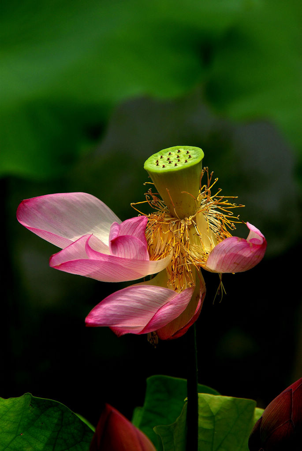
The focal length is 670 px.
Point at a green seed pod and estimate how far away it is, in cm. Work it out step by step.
Position in the image: (177, 177)
Endpoints: (172, 147), (183, 218)
Span in the image = sqrt((183 - 172)^2 + (218 - 147)^2) = 72 px
Physical span: about 4.9 cm
Depth = focal length * physical span / span in the image = 670 * 4.9 / 72 = 45.6 cm
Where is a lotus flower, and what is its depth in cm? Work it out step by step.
Position in the image: (147, 249)
Endpoints: (18, 220), (262, 255)
Span in the image = sqrt((262 - 18)^2 + (255 - 220)^2) = 246 px
Physical span: about 16.3 cm
Depth = focal length * physical span / span in the image = 670 * 16.3 / 246 = 44.4 cm
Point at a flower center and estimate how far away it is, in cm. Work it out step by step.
Position in the image: (189, 231)
Endpoints: (167, 285), (221, 190)
Span in the image = sqrt((221 - 167)^2 + (285 - 190)^2) = 109 px
Physical span: about 7.8 cm
Depth = focal length * physical span / span in the image = 670 * 7.8 / 109 = 47.9 cm
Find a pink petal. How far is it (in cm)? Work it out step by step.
Position in the image: (102, 263)
Endpoints: (52, 256), (164, 268)
Span in the image = sqrt((164 - 52)^2 + (268 - 256)^2) = 113 px
Physical span: about 6.9 cm
Depth = focal length * physical span / span in the image = 670 * 6.9 / 113 = 40.9 cm
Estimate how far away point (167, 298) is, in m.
0.411
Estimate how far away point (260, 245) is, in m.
0.399
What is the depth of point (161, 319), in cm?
39.2
